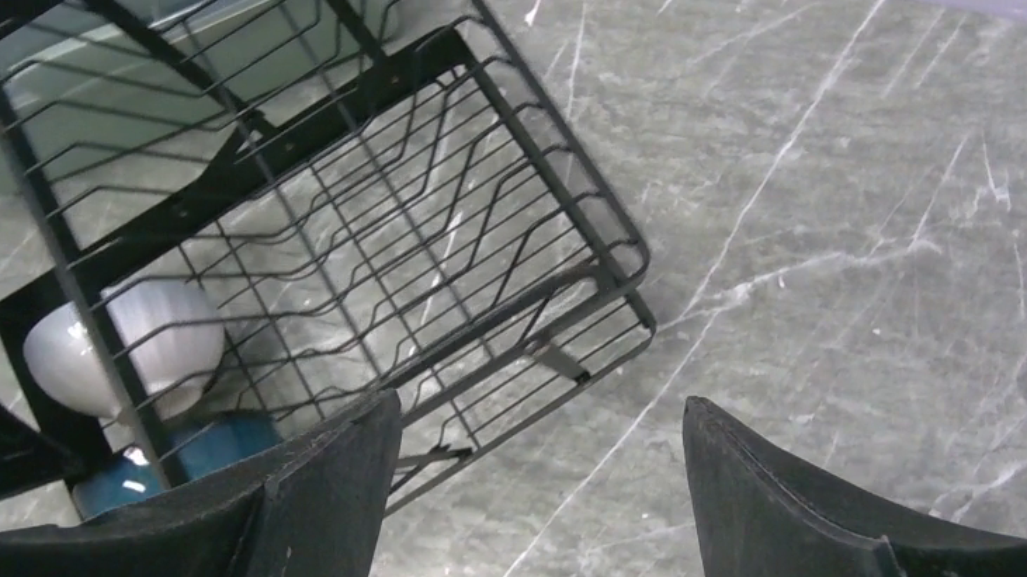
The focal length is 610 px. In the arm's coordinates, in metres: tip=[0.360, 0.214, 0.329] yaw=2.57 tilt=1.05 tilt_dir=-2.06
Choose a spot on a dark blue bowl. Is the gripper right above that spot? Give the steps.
Dark blue bowl: at (238, 434)
Where the gripper would land: (616, 427)
Error right in the image ≈ -0.242 m
Error up in the image ≈ -0.007 m
Image right, in the arm's axes = (cos(yaw), sin(yaw)) = (cos(2.57), sin(2.57)) = (-0.841, 0.541)
Image up, in the arm's axes = (-sin(yaw), cos(yaw)) = (-0.541, -0.841)
Move = error right · image right + error up · image up = -0.242 · (-0.841, 0.541) + (-0.007) · (-0.541, -0.841) = (0.207, -0.125) m
Goal = tip + move = (0.360, 0.214) + (0.207, -0.125) = (0.567, 0.089) m
Distance to move = √(0.207² + (-0.125)²) = 0.242 m
Lined up (within 0.02 m)? 0.242 ≥ 0.02, so no
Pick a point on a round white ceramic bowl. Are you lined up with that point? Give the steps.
Round white ceramic bowl: at (180, 354)
Where the gripper would land: (616, 427)
Error right in the image ≈ -0.287 m
Error up in the image ≈ 0.047 m
Image right, in the arm's axes = (cos(yaw), sin(yaw)) = (cos(2.57), sin(2.57)) = (-0.841, 0.541)
Image up, in the arm's axes = (-sin(yaw), cos(yaw)) = (-0.541, -0.841)
Move = error right · image right + error up · image up = -0.287 · (-0.841, 0.541) + 0.047 · (-0.541, -0.841) = (0.216, -0.195) m
Goal = tip + move = (0.360, 0.214) + (0.216, -0.195) = (0.576, 0.019) m
Distance to move = √(0.216² + (-0.195)²) = 0.291 m
Lined up (within 0.02 m)? 0.291 ≥ 0.02, so no
